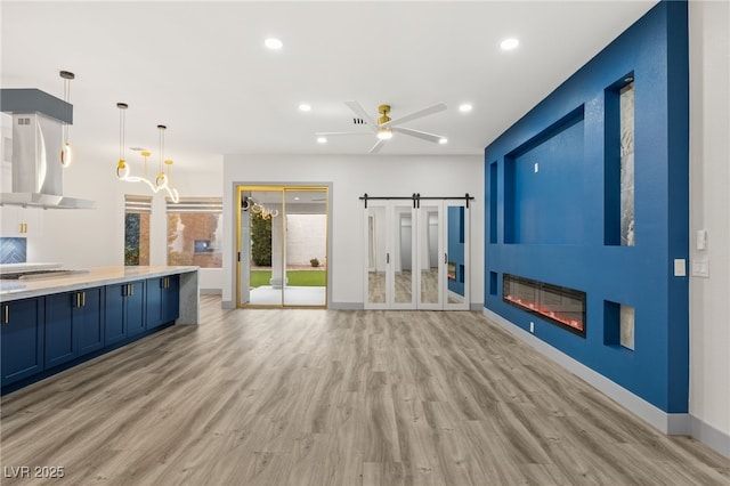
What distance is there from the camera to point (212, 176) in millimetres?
9438

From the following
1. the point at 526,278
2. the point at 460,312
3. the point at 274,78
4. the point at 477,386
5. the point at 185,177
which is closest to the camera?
the point at 477,386

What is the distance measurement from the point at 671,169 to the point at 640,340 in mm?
1318

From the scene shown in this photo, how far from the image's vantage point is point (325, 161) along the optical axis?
741cm

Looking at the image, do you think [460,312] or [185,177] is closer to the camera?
[460,312]

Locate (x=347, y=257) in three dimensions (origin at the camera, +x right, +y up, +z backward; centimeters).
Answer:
(-36, -29, -739)

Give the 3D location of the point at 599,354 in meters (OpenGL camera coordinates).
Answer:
(2.19, -1.04, -3.41)

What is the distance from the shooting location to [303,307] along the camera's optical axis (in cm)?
749

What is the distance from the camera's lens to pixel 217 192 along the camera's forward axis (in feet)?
31.0

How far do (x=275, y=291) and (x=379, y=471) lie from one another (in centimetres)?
689

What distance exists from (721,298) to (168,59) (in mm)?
4981

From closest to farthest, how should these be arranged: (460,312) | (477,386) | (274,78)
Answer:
(477,386) < (274,78) < (460,312)

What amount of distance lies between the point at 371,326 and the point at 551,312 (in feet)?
8.75

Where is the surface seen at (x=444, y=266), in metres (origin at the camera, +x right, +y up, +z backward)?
(1.58, -0.47, -7.27)

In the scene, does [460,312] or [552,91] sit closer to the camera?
[552,91]

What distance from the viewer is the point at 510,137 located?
227 inches

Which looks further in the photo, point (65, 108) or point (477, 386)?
point (65, 108)

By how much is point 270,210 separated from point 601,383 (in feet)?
20.8

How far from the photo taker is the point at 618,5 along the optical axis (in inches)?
110

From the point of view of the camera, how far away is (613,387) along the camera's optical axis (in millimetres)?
3172

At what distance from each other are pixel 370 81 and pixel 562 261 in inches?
117

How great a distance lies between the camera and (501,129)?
5.86m

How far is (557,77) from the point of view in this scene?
401cm
